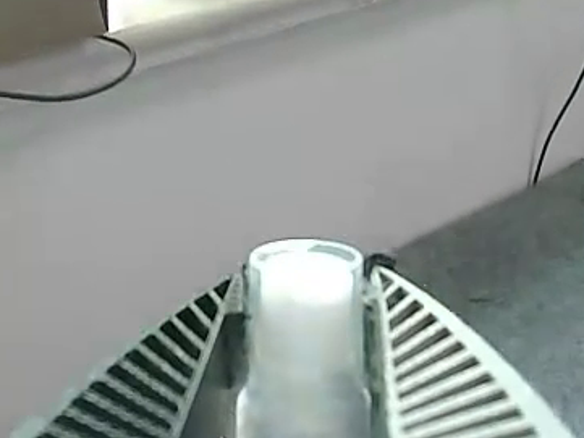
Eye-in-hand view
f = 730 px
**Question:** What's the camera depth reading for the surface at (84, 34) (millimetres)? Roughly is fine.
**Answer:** 358 mm.

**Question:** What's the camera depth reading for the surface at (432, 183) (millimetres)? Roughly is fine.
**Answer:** 645 mm.

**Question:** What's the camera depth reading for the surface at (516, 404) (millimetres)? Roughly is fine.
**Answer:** 97 mm.

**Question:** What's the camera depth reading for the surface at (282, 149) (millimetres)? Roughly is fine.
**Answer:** 533 mm.

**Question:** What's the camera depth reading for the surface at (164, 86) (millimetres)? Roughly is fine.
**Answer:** 457 mm.

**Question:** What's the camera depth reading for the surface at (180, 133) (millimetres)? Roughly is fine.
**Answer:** 479 mm.

